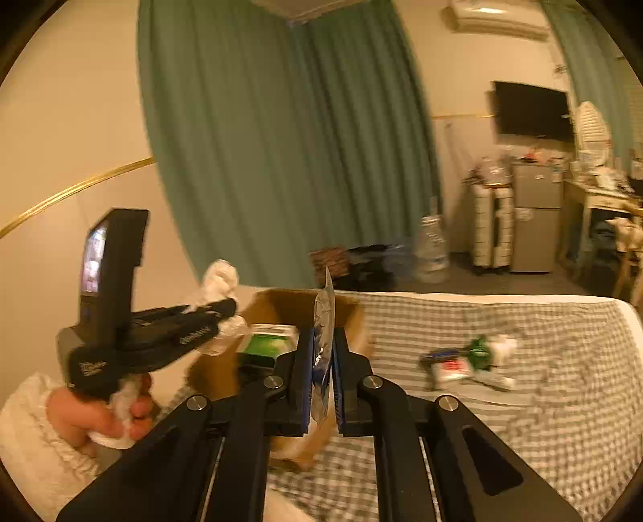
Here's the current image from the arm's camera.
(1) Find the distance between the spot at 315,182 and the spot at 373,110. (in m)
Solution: The distance is about 0.82 m.
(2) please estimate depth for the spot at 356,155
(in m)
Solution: Approximately 2.01 m.
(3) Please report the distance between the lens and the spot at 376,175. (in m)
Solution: I'd estimate 2.02 m.
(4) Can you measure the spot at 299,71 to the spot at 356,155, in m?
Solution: Straight line: 0.94 m.
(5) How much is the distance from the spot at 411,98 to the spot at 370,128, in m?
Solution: Best guess: 0.46 m.
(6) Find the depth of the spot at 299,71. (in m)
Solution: About 1.62 m.
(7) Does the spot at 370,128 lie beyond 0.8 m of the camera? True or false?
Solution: true
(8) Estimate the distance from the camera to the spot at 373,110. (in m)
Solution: Depth: 1.75 m.
